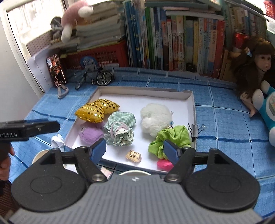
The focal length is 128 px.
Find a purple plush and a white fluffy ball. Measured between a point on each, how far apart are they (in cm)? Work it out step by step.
Purple plush: pixel (91, 134), depth ≈ 28.2 cm
White fluffy ball: pixel (154, 118), depth ≈ 28.8 cm
Gap across the image ≈ 15.2 cm
Depth gap = 28.8 − 28.2 = 0.6 cm
Total distance = √(gap across the image² + depth gap²) = √(15.2² + 0.6²) = 15.2 cm
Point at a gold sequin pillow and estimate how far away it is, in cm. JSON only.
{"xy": [96, 112], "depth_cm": 29.4}
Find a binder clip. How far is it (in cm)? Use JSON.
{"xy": [195, 129], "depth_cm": 25.4}
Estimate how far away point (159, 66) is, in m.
0.502
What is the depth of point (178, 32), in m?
0.380
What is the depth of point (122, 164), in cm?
23.7
